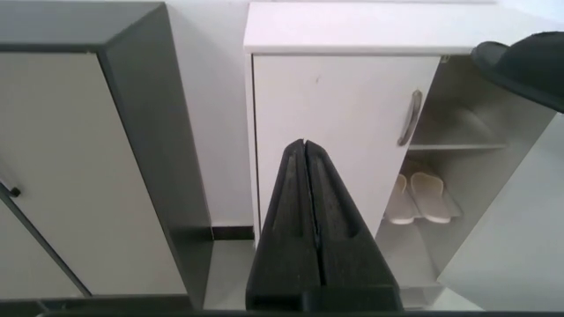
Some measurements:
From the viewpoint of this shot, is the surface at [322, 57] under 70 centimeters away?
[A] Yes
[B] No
[A]
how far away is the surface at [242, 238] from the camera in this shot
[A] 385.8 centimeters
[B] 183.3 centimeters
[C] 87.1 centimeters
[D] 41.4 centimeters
[C]
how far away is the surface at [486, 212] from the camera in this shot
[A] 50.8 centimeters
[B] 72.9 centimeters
[A]
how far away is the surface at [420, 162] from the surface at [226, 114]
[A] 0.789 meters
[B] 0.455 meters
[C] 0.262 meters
[B]
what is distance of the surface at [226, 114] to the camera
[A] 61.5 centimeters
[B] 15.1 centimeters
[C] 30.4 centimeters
[A]
